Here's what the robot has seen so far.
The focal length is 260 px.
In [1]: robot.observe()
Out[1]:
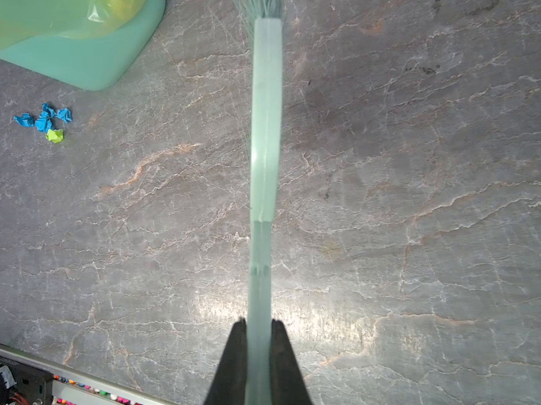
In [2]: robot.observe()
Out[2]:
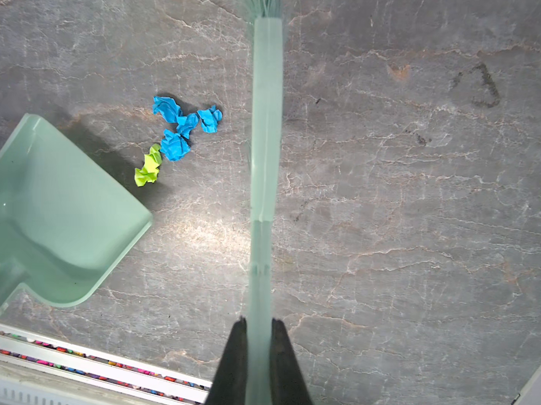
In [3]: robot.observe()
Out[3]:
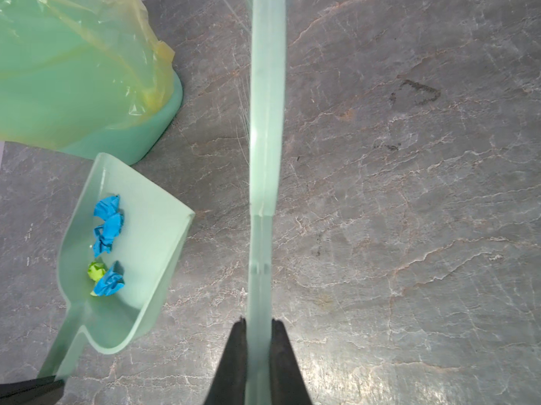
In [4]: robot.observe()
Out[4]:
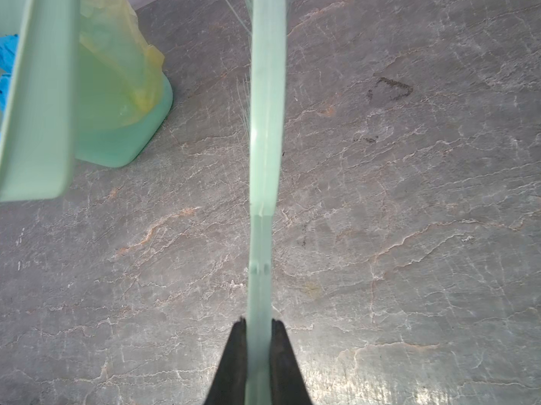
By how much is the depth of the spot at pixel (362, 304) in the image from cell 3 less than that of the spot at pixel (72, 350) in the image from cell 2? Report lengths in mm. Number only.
46
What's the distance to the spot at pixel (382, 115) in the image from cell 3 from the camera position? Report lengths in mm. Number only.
308
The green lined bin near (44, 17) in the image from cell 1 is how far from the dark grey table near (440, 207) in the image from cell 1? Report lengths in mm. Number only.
399
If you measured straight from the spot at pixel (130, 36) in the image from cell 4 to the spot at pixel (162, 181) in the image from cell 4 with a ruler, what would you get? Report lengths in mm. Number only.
197
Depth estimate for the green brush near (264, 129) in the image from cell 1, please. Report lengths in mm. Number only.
82
